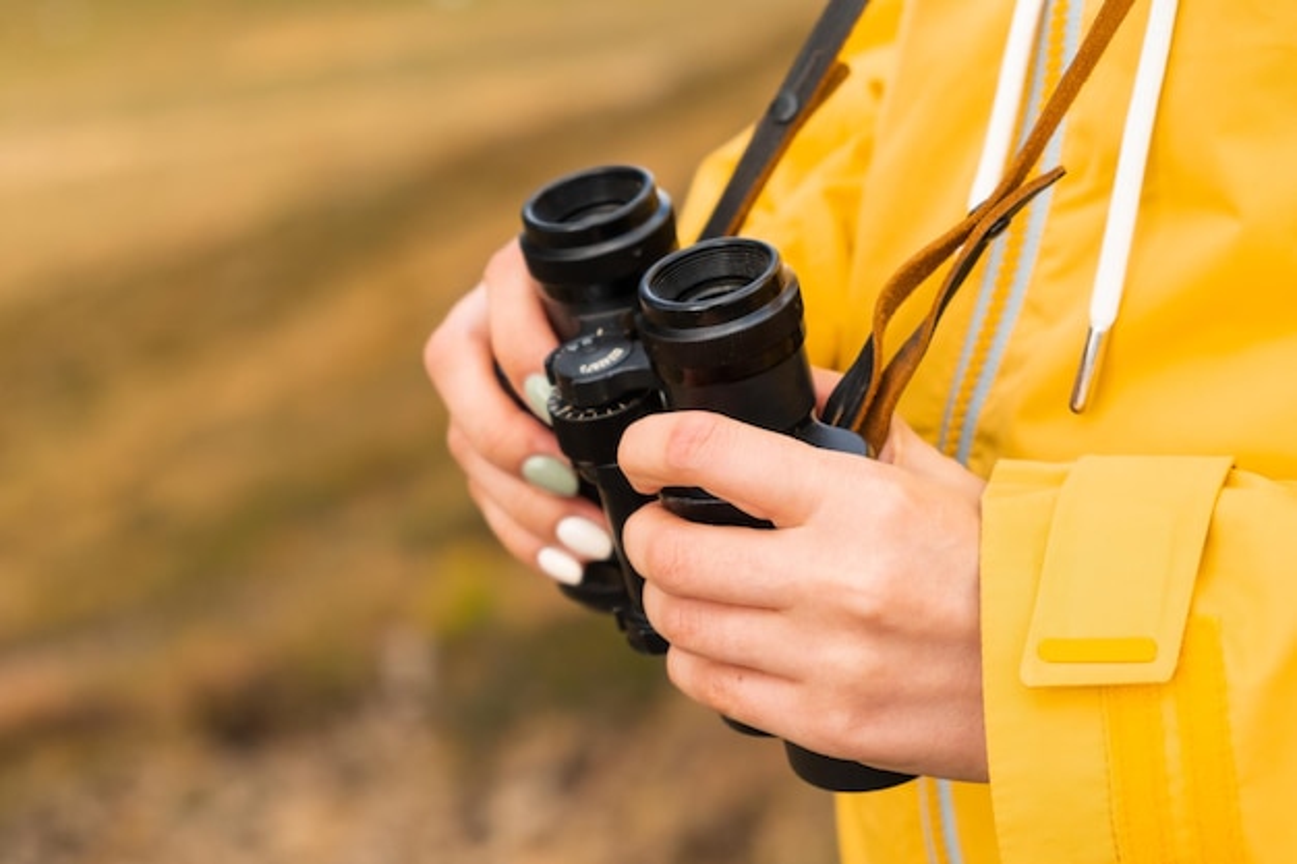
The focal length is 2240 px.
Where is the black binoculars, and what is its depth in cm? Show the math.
Pixel: (664, 365)
Opposite edges: (608, 166), (800, 775)
Apparent size = sqrt((800 - 608)^2 + (775 - 166)^2) = 639 px
Real size ≈ 16.5 cm
Depth = focal length * real size / apparent size = 2240 * 16.5 / 639 = 57.8 cm
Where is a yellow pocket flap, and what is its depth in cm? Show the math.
Pixel: (1121, 568)
Opposite edges: (1070, 684), (1171, 456)
Apparent size = sqrt((1171 - 1070)^2 + (684 - 456)^2) = 249 px
Real size ≈ 5.6 cm
Depth = focal length * real size / apparent size = 2240 * 5.6 / 249 = 50.4 cm
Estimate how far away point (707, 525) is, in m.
0.533
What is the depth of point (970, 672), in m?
0.513
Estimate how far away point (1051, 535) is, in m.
0.507
